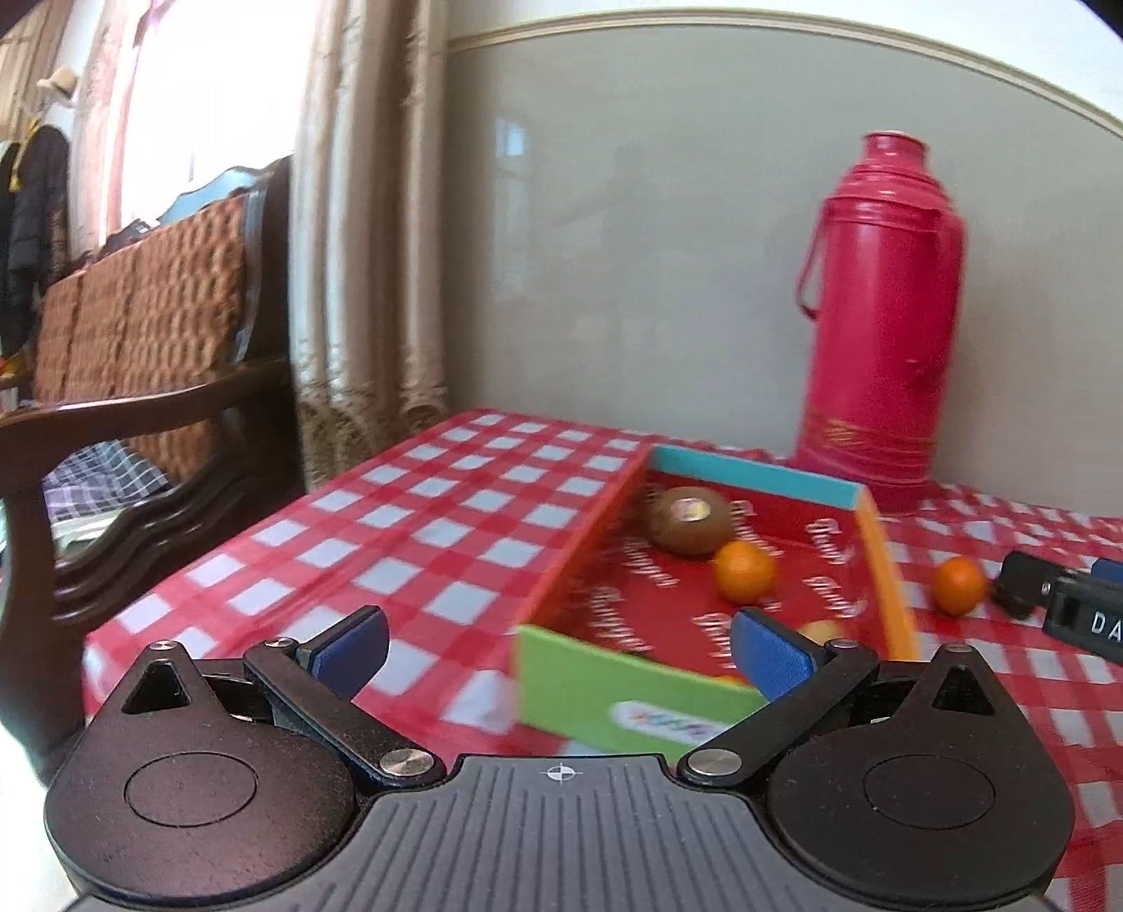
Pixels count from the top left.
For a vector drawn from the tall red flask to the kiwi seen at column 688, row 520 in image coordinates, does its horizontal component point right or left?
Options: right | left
left
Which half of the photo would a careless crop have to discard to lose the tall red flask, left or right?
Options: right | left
right
